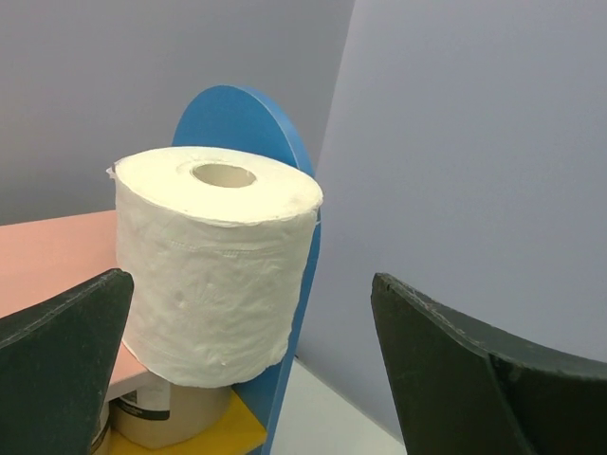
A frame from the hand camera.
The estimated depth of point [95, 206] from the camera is 43.9 cm.
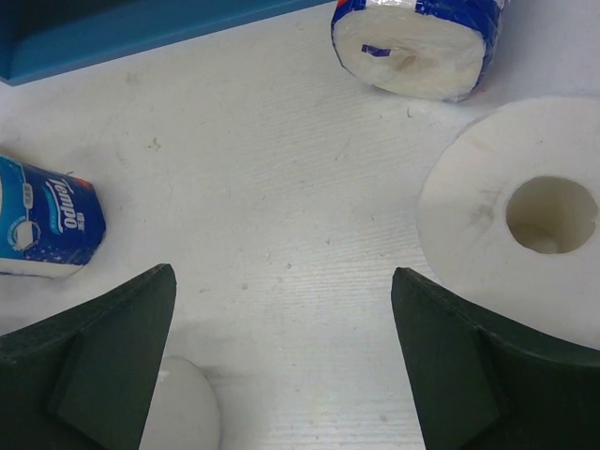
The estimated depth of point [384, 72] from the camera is 29.1 cm.
